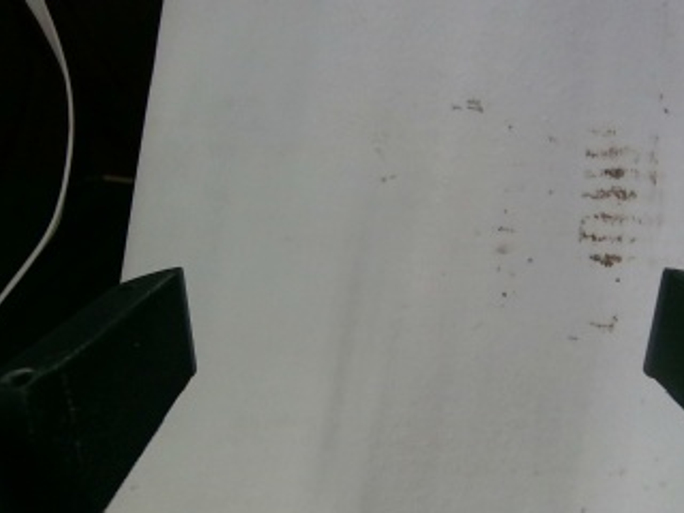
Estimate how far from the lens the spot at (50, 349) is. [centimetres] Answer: Depth: 6.6 cm.
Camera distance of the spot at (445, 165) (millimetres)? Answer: About 231 mm from the camera.
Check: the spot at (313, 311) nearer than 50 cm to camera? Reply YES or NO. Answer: YES
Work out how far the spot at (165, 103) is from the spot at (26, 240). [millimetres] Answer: Just about 127 mm.
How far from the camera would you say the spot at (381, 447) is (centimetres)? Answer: Depth: 22.3 cm.
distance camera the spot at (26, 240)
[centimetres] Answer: It's 28.3 cm away.
